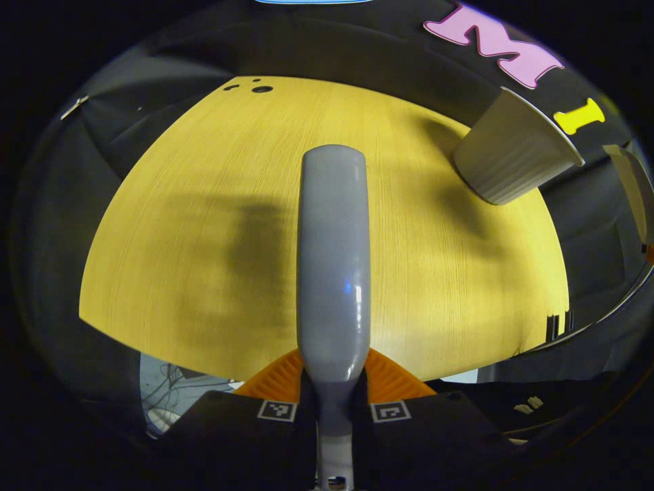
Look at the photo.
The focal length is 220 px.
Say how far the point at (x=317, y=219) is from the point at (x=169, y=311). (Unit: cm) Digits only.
22.9

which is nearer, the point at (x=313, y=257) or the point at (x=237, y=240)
point at (x=313, y=257)

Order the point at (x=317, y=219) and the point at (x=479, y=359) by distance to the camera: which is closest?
point at (x=317, y=219)

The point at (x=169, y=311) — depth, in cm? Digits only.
19.9

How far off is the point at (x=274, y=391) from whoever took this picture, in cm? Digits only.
7.8

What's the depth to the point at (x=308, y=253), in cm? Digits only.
10.5

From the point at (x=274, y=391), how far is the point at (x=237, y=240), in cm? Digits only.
20.5

